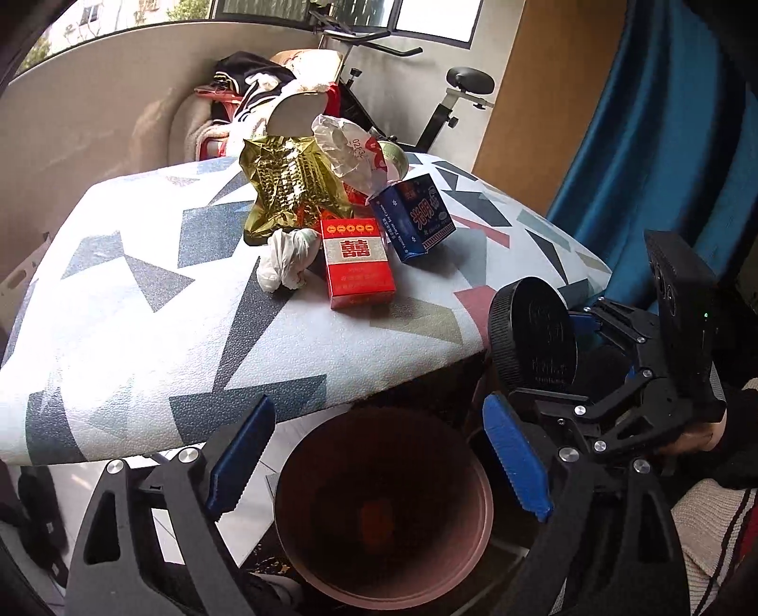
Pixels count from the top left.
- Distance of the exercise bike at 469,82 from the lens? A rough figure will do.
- 82 cm
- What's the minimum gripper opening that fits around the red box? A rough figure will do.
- 5 cm
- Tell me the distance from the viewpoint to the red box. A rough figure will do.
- 25 cm
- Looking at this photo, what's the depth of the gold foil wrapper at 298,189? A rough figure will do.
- 27 cm
